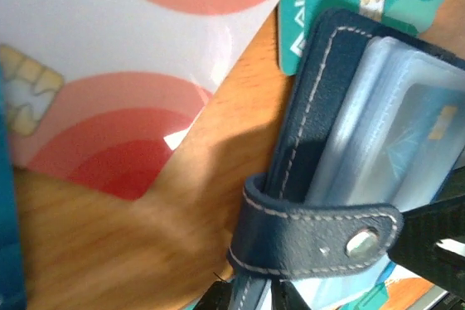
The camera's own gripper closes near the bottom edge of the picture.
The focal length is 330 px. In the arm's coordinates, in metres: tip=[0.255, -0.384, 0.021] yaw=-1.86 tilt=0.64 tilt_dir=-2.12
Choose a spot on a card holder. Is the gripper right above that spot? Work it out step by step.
Card holder: at (341, 32)
Where the gripper would land: (252, 298)
Error right in the image ≈ 0.025 m
Error up in the image ≈ 0.069 m
Image right, in the arm's axes = (cos(yaw), sin(yaw)) = (cos(-1.86), sin(-1.86)) = (-0.285, -0.958)
Image up, in the arm's axes = (-sin(yaw), cos(yaw)) = (0.958, -0.285)
Move = error right · image right + error up · image up = 0.025 · (-0.285, -0.958) + 0.069 · (0.958, -0.285) = (0.059, -0.044) m
New position = tip + move = (0.255, -0.384) + (0.059, -0.044) = (0.314, -0.428) m
Length of the move = √(0.059² + (-0.044)²) = 0.074 m
Lined up (within 0.02 m)? 0.074 ≥ 0.02, so no
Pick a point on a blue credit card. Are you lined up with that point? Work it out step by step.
Blue credit card: at (7, 293)
Where the gripper would land: (252, 298)
Error right in the image ≈ -0.050 m
Error up in the image ≈ 0.031 m
Image right, in the arm's axes = (cos(yaw), sin(yaw)) = (cos(-1.86), sin(-1.86)) = (-0.285, -0.958)
Image up, in the arm's axes = (-sin(yaw), cos(yaw)) = (0.958, -0.285)
Move = error right · image right + error up · image up = -0.050 · (-0.285, -0.958) + 0.031 · (0.958, -0.285) = (0.044, 0.039) m
New position = tip + move = (0.255, -0.384) + (0.044, 0.039) = (0.299, -0.345) m
Length of the move = √(0.044² + 0.039²) = 0.059 m
Lined up (within 0.02 m)? 0.059 ≥ 0.02, so no
